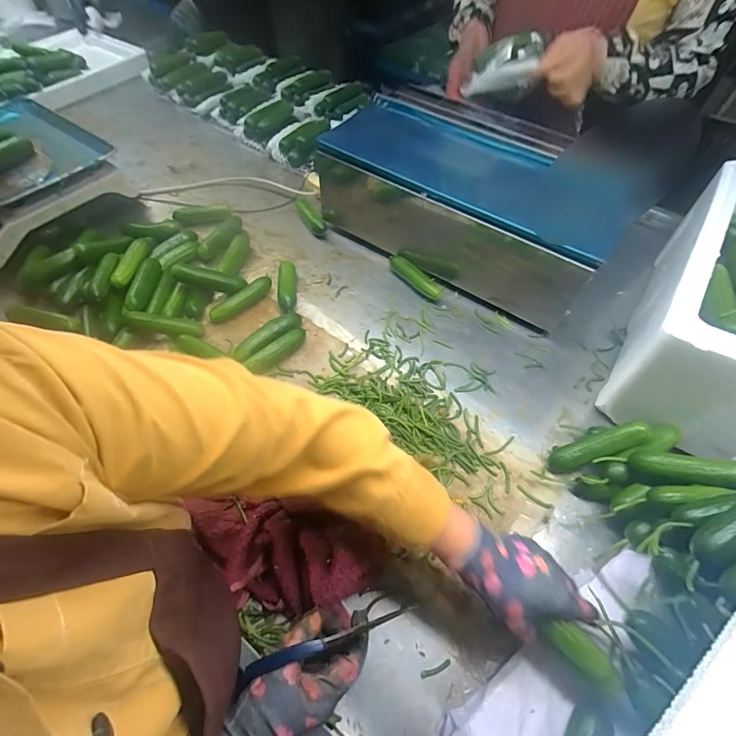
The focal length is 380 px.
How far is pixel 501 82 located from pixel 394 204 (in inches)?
11.08

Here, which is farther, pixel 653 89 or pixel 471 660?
pixel 653 89

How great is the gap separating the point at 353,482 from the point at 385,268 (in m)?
0.489

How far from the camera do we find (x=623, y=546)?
17.36 inches

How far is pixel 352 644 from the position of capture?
1.083 feet

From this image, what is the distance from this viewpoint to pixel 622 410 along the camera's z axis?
0.523m

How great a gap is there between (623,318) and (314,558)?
645mm

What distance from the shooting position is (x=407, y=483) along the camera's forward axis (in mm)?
330

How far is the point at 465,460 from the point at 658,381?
10.07 inches

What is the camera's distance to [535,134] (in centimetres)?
66.8

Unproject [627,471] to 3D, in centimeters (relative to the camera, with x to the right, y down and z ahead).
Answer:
(31.6, 12.6, 45.8)

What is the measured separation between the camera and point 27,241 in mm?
679

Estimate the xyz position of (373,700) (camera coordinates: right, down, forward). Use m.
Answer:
(0.006, 0.338, 0.382)

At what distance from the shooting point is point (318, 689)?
0.312 metres

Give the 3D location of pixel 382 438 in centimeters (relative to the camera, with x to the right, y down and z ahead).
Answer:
(1.3, 6.4, 34.1)

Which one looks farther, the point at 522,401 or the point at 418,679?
the point at 522,401

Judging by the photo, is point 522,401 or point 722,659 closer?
point 722,659

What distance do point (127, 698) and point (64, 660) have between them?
0.182ft

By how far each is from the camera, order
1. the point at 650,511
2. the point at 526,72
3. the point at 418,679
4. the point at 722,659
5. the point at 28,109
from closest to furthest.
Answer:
the point at 722,659
the point at 418,679
the point at 650,511
the point at 526,72
the point at 28,109

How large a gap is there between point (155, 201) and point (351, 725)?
0.951 meters

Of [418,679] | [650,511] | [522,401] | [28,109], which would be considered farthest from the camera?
[28,109]

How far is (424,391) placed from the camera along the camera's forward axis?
0.573m

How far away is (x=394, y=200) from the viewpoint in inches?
33.62
